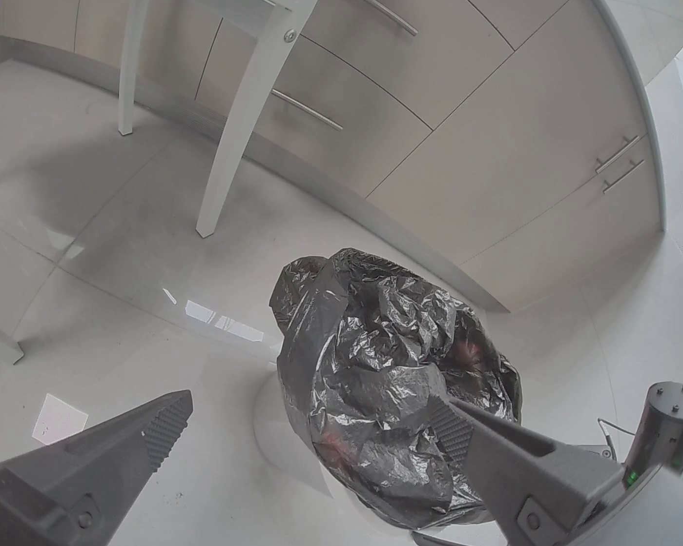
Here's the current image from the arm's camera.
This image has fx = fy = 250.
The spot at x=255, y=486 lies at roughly 283 millimetres from the camera.
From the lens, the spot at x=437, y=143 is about 479 millimetres away.
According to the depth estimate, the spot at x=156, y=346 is 294 millimetres from the camera.
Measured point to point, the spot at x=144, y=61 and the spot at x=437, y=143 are 643 millimetres apart.
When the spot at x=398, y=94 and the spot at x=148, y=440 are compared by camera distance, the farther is the spot at x=398, y=94.
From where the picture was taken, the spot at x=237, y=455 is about 292 millimetres away.
